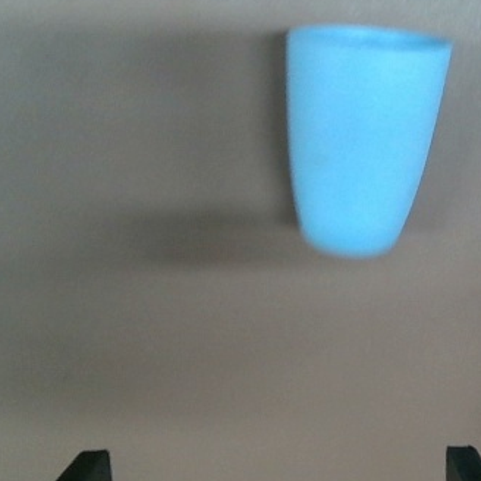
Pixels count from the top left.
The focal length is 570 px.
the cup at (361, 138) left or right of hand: right
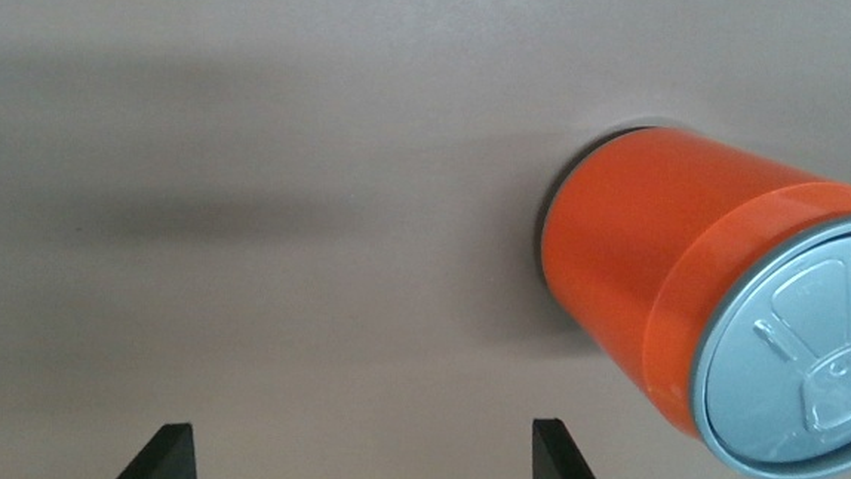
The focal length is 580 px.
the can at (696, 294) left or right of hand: right
